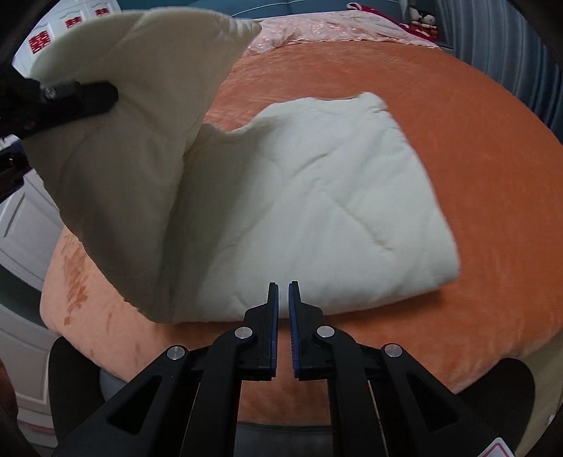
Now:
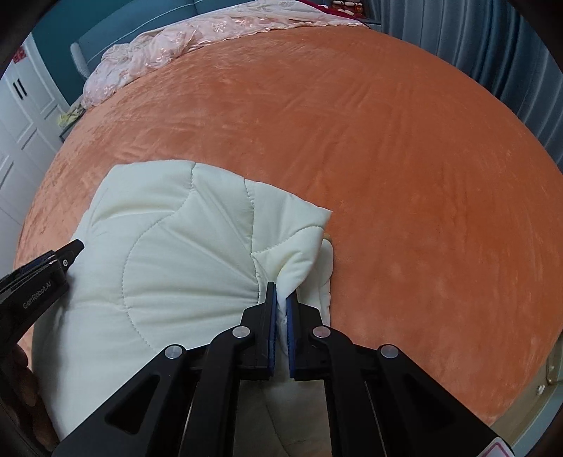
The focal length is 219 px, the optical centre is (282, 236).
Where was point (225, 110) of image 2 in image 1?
[355, 90]
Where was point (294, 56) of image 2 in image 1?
[392, 66]
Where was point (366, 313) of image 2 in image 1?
[467, 198]
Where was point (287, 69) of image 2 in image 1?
[391, 74]
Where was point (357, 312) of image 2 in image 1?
[463, 197]
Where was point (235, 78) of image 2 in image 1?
[352, 72]
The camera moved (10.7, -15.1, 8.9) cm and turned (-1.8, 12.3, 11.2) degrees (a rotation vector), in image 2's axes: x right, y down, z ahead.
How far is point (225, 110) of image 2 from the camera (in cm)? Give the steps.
Match in image 1: (355, 90)
Lens distortion: too large to triangulate
Depth by eye ≈ 31.5 cm
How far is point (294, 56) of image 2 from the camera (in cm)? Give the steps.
Match in image 1: (392, 66)
Lens distortion: too large to triangulate
Depth by eye ≈ 43.5 cm
